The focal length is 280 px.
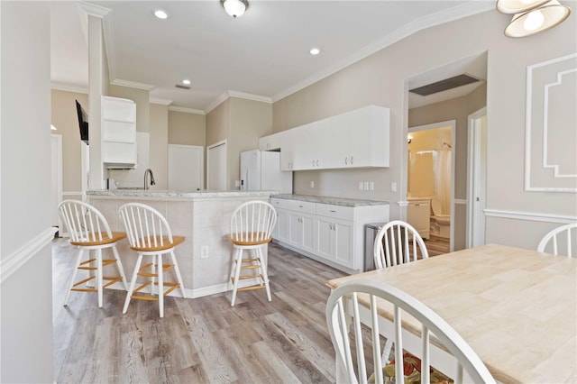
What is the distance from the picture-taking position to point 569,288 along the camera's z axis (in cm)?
114

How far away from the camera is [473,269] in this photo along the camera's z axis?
4.47 ft

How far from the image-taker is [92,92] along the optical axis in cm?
318

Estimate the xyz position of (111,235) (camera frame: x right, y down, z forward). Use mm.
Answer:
(-1667, 412, 2621)

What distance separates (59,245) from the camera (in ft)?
15.5

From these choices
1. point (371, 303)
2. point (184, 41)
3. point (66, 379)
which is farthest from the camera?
point (184, 41)

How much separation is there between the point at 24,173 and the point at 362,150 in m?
3.19

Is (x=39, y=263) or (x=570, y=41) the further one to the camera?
(x=570, y=41)

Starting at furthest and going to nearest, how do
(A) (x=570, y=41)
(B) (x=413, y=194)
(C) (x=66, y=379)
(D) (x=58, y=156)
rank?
1. (B) (x=413, y=194)
2. (D) (x=58, y=156)
3. (A) (x=570, y=41)
4. (C) (x=66, y=379)

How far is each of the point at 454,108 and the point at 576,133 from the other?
2769mm

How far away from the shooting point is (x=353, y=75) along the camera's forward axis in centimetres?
409

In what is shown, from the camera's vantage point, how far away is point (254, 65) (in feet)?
14.5

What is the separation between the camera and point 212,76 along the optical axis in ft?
15.9

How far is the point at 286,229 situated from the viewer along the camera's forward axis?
460 cm

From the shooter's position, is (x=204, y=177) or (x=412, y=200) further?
(x=204, y=177)

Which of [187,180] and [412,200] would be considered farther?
[187,180]

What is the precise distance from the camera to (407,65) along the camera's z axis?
3.33 meters

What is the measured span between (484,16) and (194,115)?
20.0 ft

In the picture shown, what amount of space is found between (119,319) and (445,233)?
19.5 feet

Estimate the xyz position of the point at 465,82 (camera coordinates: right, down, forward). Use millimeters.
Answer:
(2443, -1510, 3840)

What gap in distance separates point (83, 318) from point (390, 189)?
343cm

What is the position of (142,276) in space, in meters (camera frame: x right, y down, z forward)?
(-1.40, 0.81, 2.69)

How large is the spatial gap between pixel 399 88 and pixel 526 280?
278 cm
